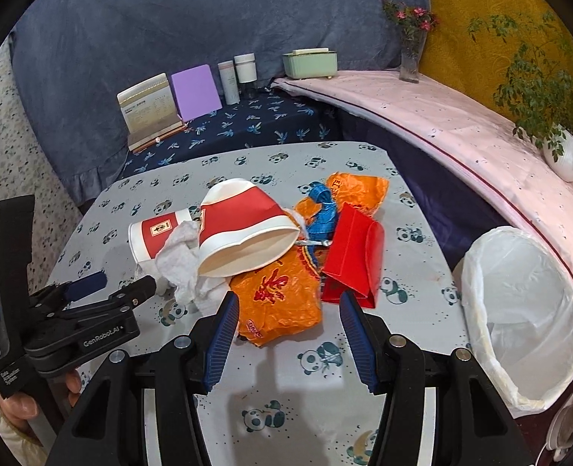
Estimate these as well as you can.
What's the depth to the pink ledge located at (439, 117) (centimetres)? 45.1 cm
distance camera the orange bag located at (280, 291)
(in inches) 7.0 in
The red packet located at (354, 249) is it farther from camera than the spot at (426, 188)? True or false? false
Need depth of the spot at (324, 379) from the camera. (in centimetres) 16.3 cm
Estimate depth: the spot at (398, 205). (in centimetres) 29.0 cm
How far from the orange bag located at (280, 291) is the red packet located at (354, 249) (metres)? 0.073 m
